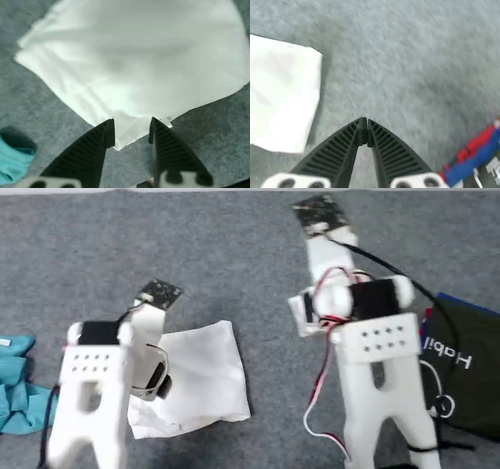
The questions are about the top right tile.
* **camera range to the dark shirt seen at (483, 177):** 0.22 metres
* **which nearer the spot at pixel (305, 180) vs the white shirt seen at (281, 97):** the spot at pixel (305, 180)
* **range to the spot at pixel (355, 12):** 0.27 metres
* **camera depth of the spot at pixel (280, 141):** 0.24 metres
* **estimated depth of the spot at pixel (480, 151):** 0.25 metres
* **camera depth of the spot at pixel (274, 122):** 0.24 metres
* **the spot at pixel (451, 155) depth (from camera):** 0.28 metres
